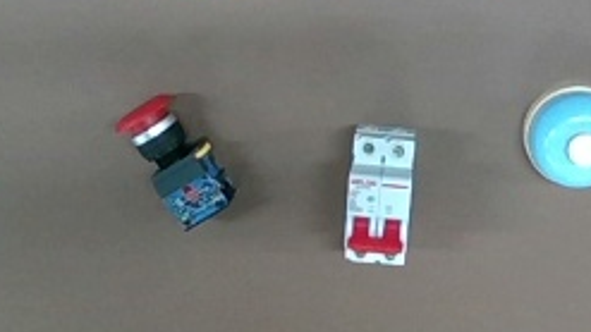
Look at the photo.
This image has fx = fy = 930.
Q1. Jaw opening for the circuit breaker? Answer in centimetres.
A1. 3.6 centimetres.

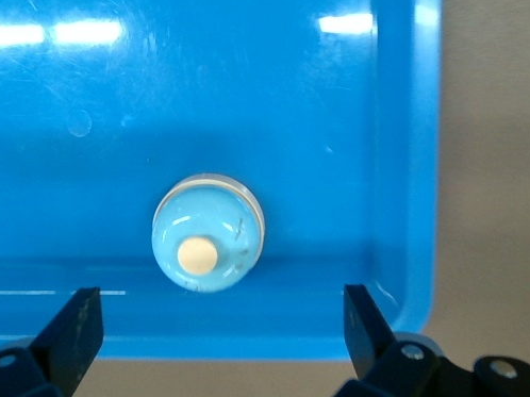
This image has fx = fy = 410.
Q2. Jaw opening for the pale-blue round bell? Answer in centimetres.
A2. 6.1 centimetres.

